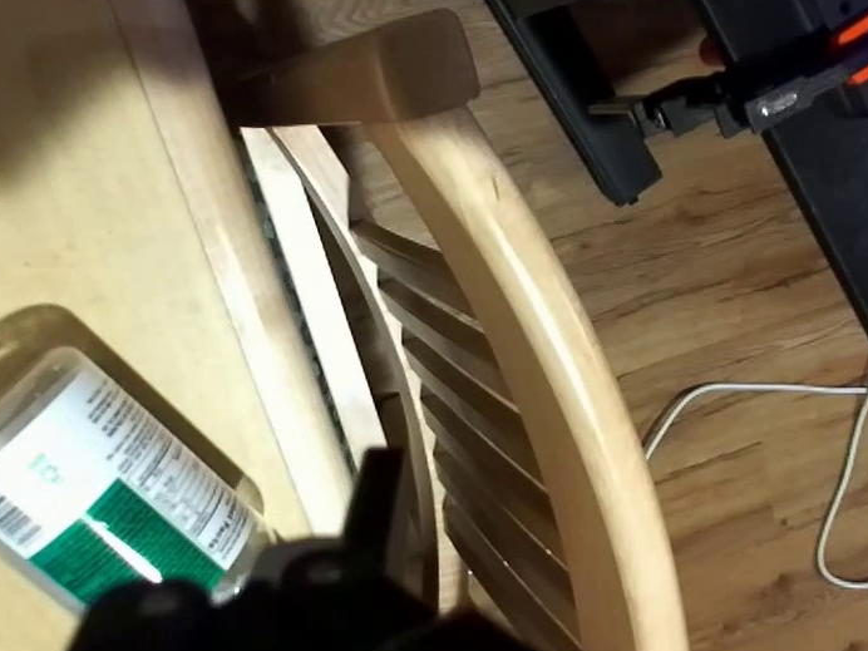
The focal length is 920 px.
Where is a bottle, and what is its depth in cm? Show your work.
Pixel: (68, 481)
Edge pixels: (34, 581), (168, 432)
Apparent size = sqrt((168 - 34)^2 + (581 - 432)^2) = 200 px
True size: about 7.5 cm
Distance = focal length * true size / apparent size = 920 * 7.5 / 200 = 34.5 cm
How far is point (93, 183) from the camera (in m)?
0.396
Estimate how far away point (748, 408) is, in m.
1.489
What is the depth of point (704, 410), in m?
1.471
